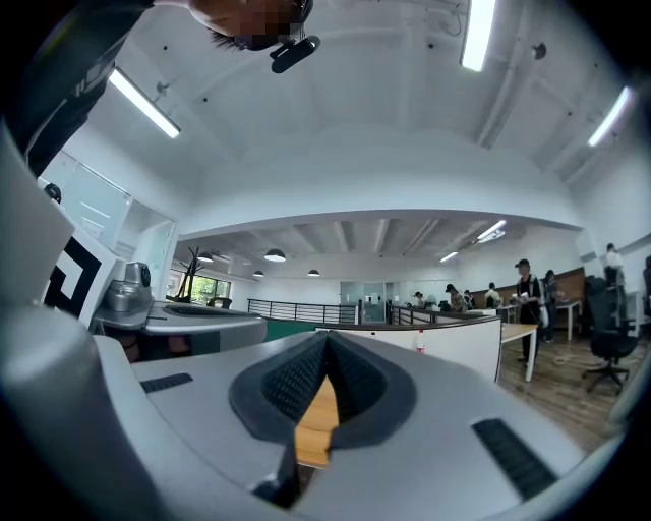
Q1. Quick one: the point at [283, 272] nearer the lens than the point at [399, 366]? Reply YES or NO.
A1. NO.

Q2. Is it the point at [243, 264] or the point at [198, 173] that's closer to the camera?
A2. The point at [198, 173].

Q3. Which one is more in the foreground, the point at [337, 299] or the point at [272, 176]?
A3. The point at [272, 176].

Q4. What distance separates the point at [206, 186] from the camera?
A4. 2.48 m.

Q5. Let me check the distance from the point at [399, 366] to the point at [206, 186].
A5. 3.75 m.

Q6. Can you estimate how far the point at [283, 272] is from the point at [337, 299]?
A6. 2.77 m.

